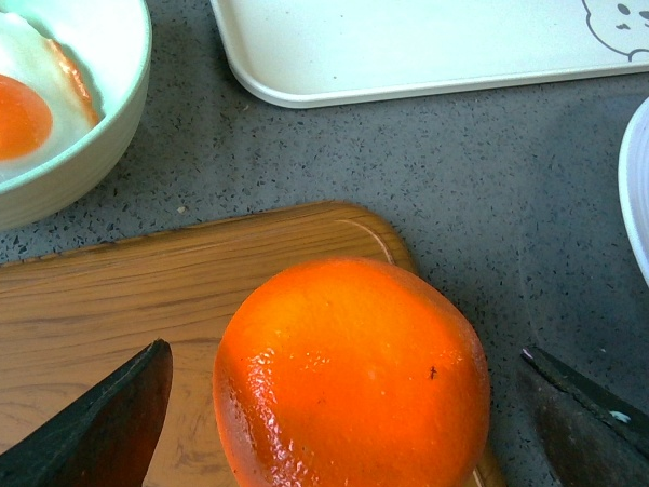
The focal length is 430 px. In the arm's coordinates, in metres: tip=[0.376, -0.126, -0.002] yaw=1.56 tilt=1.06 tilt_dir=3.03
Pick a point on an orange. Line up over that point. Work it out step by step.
Orange: pixel (351, 382)
Going straight down, the gripper lands at: (340, 355)
Error right in the picture ≈ 0.000 m
Error up in the picture ≈ -0.008 m
Picture right, in the arm's axes = (cos(yaw), sin(yaw)) = (cos(1.56), sin(1.56)) = (0.011, 1.000)
Picture up, in the arm's axes = (-sin(yaw), cos(yaw)) = (-1.000, 0.011)
Move = error right · picture right + error up · picture up = 0.000 · (0.011, 1.000) + (-0.008) · (-1.000, 0.011) = (0.008, 0.000) m
Target = tip + move = (0.376, -0.126) + (0.008, 0.000) = (0.384, -0.126) m
Length of the move = √(0.008² + 0.000²) = 0.008 m
Lined up already (within 0.02 m)? 0.008 < 0.02, so yes
